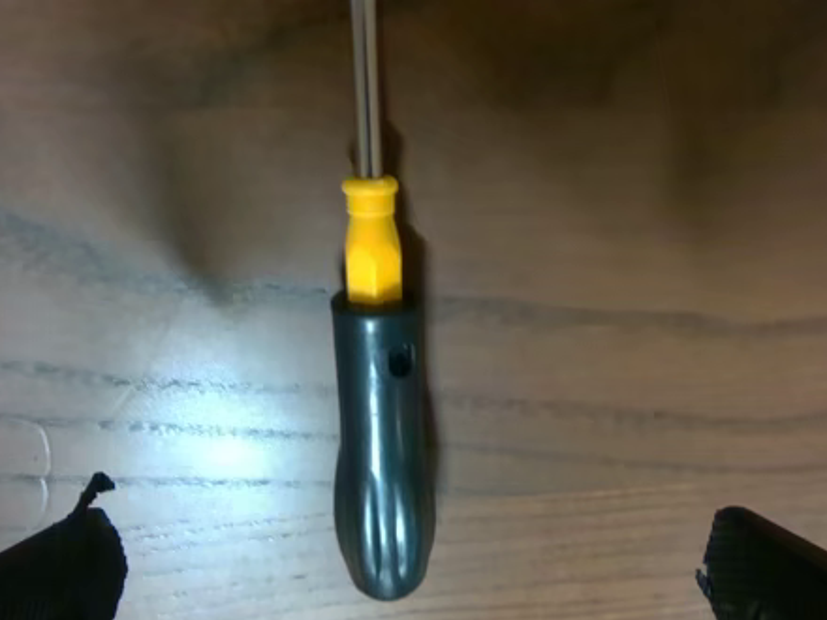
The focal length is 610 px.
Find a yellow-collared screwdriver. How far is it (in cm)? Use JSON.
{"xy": [382, 480], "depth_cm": 13.0}
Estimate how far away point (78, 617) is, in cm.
8.4
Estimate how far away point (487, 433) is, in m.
0.150
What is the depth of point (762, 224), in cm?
13.4
